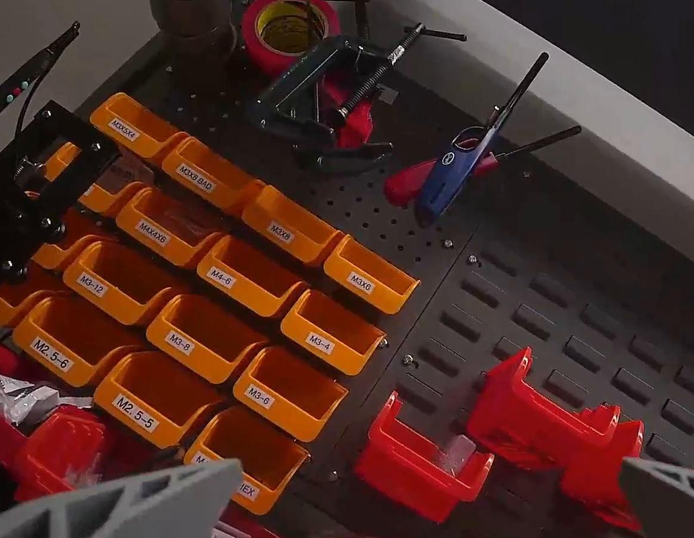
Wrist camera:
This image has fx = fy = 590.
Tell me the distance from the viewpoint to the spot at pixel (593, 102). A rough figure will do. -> Around 38 in.
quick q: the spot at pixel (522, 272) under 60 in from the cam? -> Yes.
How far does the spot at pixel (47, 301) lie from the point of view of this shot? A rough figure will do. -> Around 23 in.
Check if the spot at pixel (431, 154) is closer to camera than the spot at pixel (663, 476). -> No.
